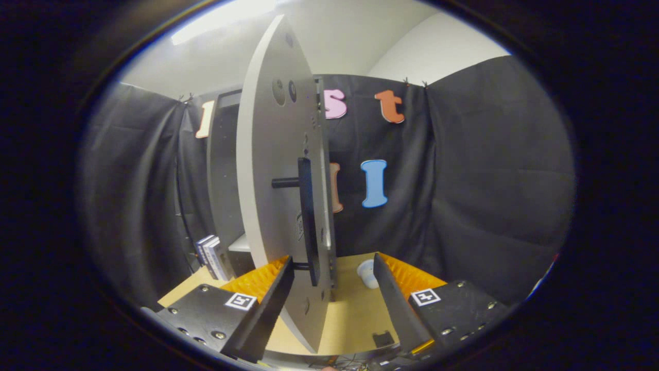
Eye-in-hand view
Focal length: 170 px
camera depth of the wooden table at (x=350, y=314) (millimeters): 491
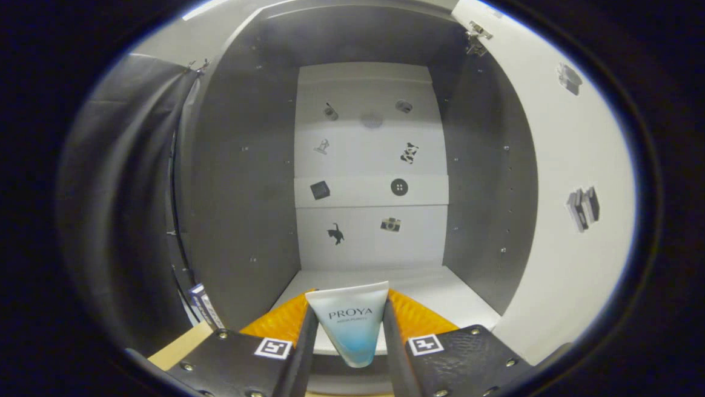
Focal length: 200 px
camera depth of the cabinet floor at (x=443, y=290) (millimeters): 307
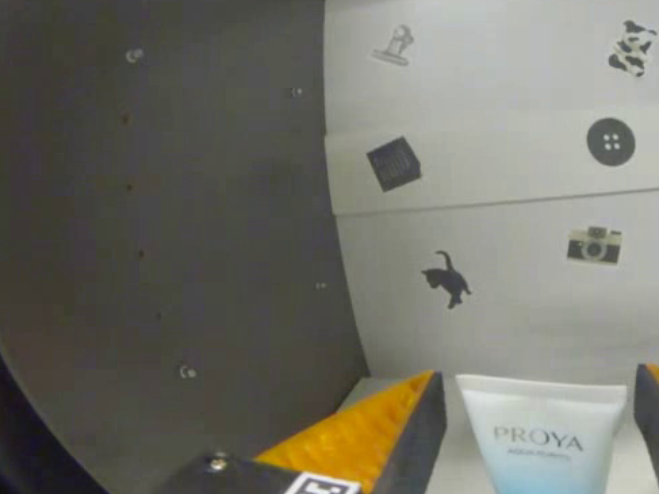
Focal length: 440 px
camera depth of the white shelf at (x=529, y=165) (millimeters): 310
